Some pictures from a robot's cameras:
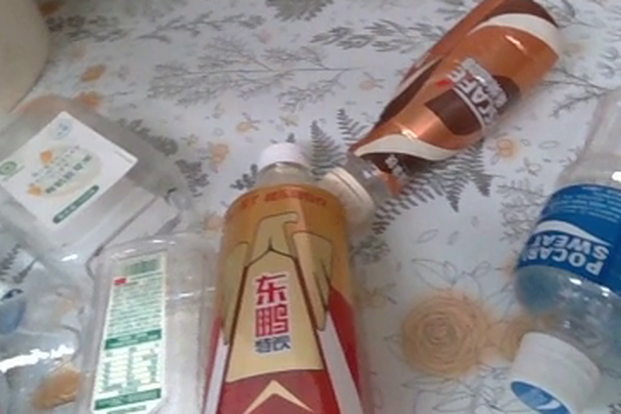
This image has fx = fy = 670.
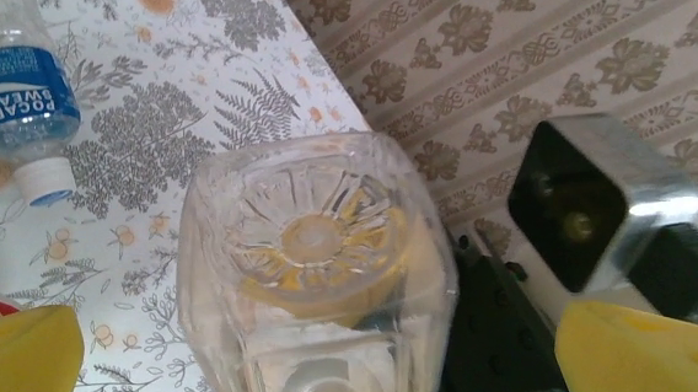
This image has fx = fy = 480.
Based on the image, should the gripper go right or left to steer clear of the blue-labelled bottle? right
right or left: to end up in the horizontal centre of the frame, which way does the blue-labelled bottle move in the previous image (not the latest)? left
